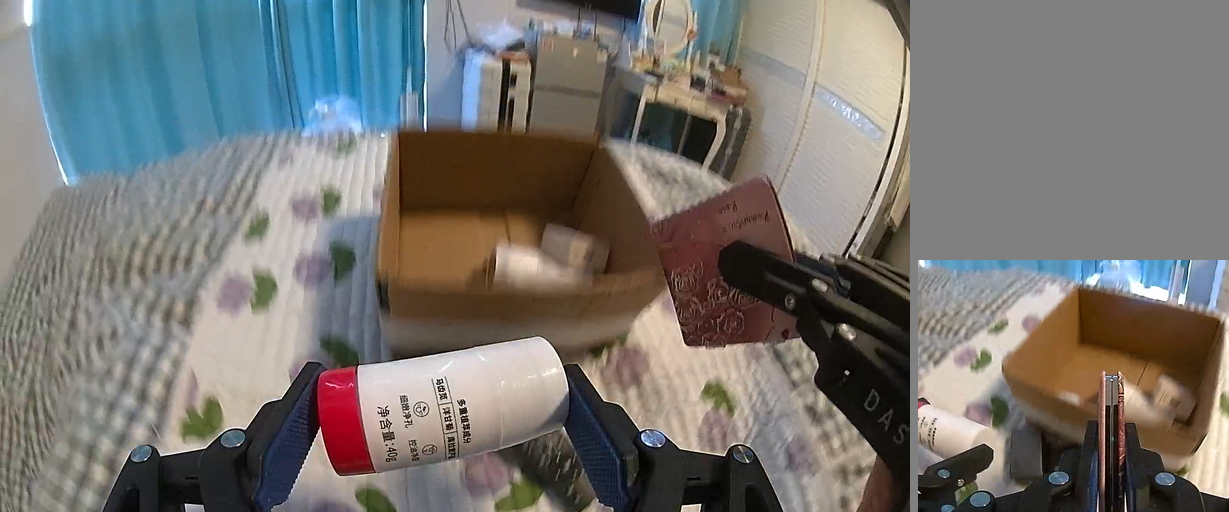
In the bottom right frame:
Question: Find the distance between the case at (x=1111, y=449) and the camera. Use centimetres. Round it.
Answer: 10 centimetres

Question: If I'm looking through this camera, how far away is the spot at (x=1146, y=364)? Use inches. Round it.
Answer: 15 inches

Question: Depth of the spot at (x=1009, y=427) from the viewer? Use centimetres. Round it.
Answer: 34 centimetres

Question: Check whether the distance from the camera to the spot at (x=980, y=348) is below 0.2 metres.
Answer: no

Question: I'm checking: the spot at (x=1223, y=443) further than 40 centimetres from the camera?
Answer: no

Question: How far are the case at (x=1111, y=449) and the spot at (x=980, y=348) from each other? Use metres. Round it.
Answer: 0.37 metres

